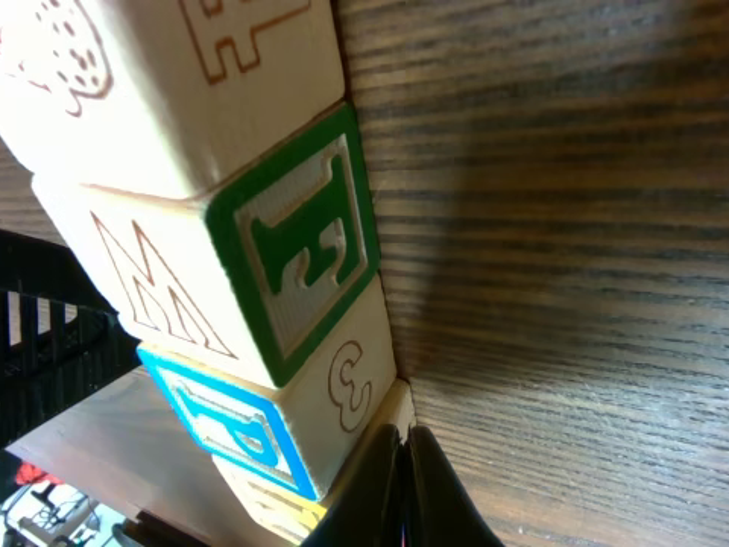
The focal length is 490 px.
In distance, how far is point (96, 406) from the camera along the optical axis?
252 mm

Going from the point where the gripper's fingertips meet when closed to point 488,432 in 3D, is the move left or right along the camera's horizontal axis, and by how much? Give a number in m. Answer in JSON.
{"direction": "right", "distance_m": 0.019}

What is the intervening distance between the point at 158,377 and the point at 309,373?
25 mm

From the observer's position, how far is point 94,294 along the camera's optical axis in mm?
103

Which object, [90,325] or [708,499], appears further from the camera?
[90,325]

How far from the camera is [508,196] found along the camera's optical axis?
0.065 metres

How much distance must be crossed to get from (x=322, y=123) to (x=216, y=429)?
0.052 m

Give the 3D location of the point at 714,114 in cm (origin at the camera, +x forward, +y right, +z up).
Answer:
(4.7, 3.6, 1.6)

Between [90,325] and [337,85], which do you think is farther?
[90,325]

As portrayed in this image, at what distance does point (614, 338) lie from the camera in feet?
0.231

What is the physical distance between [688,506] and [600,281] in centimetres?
5.2

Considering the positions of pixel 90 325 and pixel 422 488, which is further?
pixel 90 325

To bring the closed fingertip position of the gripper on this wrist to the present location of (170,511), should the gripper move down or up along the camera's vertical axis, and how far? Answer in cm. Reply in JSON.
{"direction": "down", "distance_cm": 12.3}

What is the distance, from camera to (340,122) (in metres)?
0.067

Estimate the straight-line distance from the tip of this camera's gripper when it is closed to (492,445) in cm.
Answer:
2.2

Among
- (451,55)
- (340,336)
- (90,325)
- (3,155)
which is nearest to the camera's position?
(451,55)

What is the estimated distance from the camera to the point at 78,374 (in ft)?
0.335

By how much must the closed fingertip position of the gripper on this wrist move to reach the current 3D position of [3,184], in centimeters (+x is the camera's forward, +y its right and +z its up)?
(4.9, -10.7, 5.9)

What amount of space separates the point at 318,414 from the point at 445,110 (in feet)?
0.160

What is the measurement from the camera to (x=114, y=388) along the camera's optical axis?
0.703 feet

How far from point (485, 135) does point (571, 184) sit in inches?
0.49

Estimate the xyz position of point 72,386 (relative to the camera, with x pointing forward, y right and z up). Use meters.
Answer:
(0.101, -0.058, -0.022)

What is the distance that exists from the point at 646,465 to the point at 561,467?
0.055 feet

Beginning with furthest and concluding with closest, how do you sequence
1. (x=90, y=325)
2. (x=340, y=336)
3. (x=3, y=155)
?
1. (x=3, y=155)
2. (x=90, y=325)
3. (x=340, y=336)

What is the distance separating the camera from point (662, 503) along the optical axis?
0.088m

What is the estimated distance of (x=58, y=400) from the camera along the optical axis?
10.0 centimetres

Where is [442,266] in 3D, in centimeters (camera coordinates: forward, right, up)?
(7.9, 1.3, 0.1)
